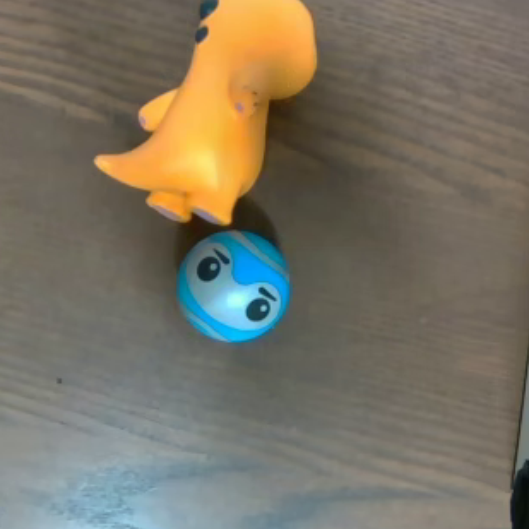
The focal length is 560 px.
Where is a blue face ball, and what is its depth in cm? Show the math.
Pixel: (231, 279)
Edges: (178, 286), (288, 286)
Size in pixels = 288 − 178 = 110 px
Physical size ≈ 5.5 cm
Depth = focal length × physical size / size in pixels = 560 × 5.5 / 110 = 28.0 cm
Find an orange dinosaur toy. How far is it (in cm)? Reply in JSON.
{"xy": [194, 165], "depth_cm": 27.6}
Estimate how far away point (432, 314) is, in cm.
33.6
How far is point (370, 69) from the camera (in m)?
0.35
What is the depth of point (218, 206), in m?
0.28
